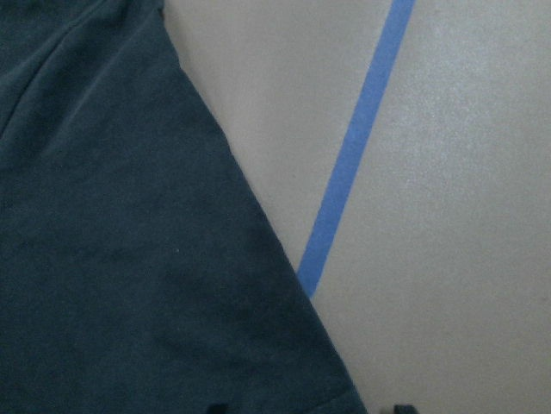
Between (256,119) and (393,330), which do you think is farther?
(256,119)

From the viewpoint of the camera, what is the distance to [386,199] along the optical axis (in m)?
0.17

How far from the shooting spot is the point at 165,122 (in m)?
0.18

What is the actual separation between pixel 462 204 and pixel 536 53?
0.08 metres

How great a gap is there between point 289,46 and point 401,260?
0.363 feet

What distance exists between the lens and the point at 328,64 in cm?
18.4

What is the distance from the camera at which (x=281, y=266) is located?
0.17 m

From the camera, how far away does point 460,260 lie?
6.32 inches

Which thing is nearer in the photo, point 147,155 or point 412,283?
point 412,283

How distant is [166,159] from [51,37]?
0.300ft

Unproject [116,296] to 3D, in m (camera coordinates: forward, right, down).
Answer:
(0.169, -0.068, 0.038)

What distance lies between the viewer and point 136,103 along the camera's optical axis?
0.610 ft

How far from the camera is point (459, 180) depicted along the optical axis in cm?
16.7

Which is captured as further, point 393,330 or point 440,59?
point 440,59

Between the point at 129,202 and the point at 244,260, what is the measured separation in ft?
0.19

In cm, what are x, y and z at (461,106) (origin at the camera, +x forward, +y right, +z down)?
(17.4, 8.1, -4.3)

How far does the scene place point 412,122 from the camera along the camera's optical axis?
0.573ft

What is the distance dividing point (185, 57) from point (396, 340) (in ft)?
0.52

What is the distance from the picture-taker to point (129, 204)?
17.7 centimetres

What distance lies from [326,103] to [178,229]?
0.285 ft

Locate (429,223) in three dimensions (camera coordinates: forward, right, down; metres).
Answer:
(0.165, 0.063, 0.007)
